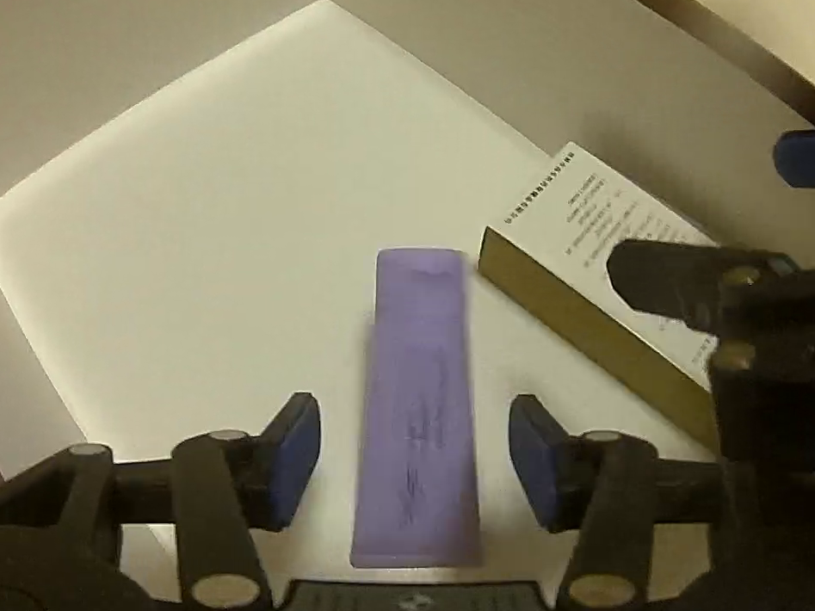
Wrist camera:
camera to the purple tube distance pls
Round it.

Its depth is about 8 inches.

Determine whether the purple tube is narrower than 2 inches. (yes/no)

yes

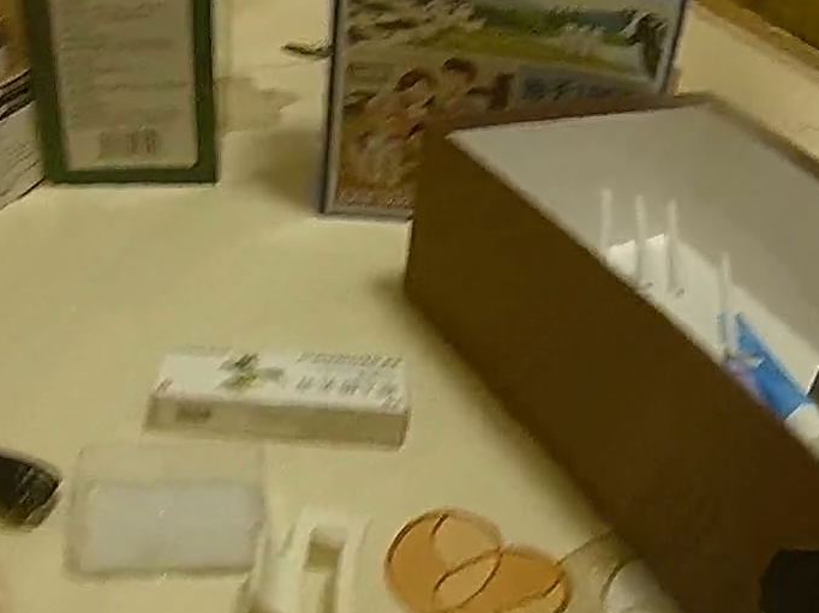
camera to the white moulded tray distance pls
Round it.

Its depth is about 14 inches.

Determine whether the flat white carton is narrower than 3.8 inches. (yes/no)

yes

